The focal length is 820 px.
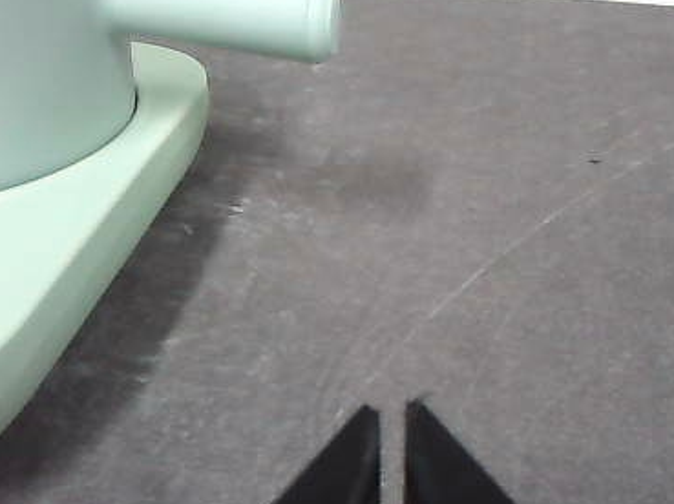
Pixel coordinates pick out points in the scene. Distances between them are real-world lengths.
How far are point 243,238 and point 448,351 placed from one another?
0.114 metres

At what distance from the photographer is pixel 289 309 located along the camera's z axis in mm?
335

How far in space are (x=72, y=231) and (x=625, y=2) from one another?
0.559 m

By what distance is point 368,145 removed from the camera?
1.498ft

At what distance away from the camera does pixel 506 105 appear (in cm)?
50.3

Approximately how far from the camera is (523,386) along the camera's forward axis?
30.0 cm

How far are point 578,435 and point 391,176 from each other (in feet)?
0.616

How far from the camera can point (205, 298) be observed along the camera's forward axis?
339mm

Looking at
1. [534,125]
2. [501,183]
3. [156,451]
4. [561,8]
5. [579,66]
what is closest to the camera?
[156,451]

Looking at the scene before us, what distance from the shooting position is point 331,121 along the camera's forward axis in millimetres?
479

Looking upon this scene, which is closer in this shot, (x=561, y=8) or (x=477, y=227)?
(x=477, y=227)

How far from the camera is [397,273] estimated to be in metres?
0.356

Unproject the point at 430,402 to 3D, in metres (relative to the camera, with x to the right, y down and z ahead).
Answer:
(0.033, 0.054, 0.292)

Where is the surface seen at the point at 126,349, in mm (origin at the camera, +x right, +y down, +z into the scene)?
(-78, 36, 314)

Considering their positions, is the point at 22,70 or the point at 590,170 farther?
the point at 590,170

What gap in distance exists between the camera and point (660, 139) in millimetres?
468

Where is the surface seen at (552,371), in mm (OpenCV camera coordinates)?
(81, 45, 306)

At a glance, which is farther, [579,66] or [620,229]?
[579,66]

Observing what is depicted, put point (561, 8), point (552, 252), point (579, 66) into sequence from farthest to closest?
point (561, 8), point (579, 66), point (552, 252)

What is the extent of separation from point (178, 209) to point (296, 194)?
0.057 meters

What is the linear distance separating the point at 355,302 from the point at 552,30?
37.6 centimetres

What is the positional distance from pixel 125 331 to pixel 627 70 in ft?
1.307

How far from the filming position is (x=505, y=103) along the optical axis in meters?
0.506
